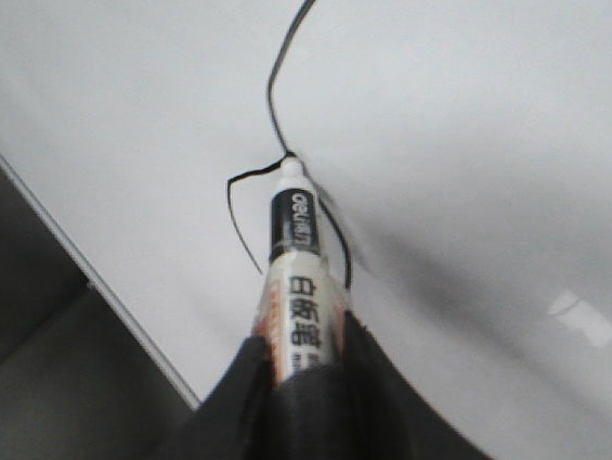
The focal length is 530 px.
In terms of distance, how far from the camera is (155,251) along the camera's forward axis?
0.311m

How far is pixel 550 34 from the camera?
11.4cm

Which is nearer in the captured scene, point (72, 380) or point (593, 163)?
point (593, 163)

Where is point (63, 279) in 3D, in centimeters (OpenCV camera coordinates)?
(-51.3, 10.4, 113.1)

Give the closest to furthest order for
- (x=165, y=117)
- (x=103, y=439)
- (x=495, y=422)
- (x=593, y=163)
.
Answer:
1. (x=593, y=163)
2. (x=495, y=422)
3. (x=165, y=117)
4. (x=103, y=439)

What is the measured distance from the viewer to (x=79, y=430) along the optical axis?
108.6 cm

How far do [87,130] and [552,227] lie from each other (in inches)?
10.24

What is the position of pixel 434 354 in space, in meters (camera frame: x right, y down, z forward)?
(0.043, 0.041, 0.178)

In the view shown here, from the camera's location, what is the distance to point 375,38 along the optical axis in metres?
0.145

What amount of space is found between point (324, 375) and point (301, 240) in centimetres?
5.3

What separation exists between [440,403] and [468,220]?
0.236ft

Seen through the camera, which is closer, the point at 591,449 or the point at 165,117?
the point at 591,449

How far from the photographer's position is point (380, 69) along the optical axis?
0.148 m

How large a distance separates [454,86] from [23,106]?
33.2 centimetres

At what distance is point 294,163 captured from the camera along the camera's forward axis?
0.182m

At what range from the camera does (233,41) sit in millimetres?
186

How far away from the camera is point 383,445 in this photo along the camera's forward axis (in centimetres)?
7.4

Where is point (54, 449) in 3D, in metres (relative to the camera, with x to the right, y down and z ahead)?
(-0.505, 0.441, 1.077)

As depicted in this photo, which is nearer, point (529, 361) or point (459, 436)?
point (459, 436)

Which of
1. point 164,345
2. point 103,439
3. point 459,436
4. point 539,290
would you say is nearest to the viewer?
point 459,436

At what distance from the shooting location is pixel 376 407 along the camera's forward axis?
8.3 centimetres

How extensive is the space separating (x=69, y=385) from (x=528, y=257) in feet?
3.870

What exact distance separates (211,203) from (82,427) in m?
1.026
